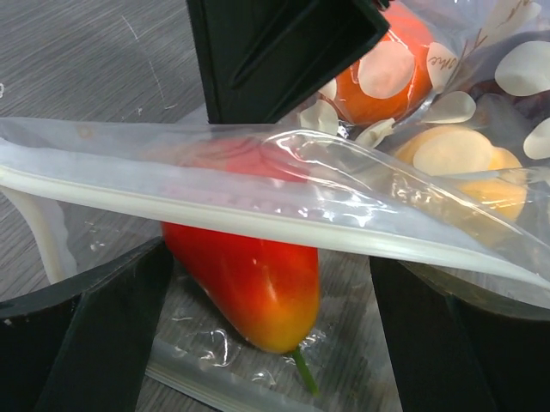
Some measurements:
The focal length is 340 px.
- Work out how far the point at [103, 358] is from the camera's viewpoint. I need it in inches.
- 3.5 in.
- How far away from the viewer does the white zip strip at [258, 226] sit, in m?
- 0.083 m.
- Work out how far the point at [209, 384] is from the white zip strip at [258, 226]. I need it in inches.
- 3.2 in.
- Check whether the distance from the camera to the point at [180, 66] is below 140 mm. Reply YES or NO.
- NO.
